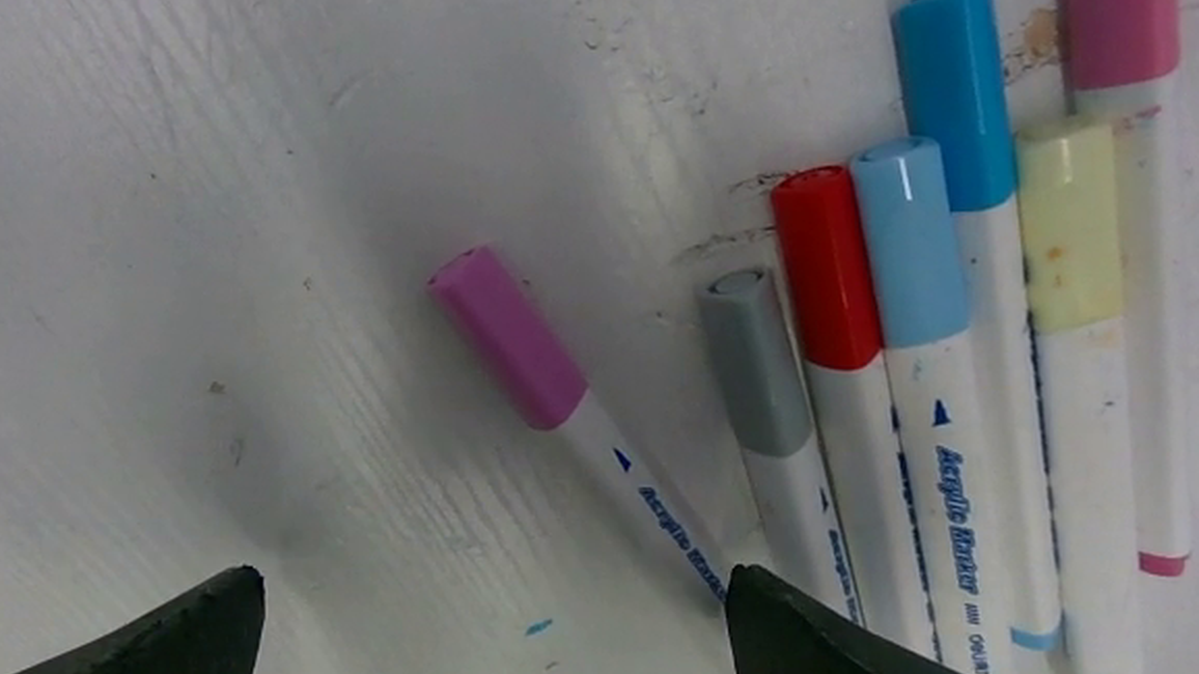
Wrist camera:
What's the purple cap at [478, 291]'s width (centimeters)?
1.2
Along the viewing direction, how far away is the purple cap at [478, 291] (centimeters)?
12.9
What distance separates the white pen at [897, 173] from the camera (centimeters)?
11.7
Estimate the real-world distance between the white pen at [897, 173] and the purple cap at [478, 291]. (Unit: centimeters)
6.5
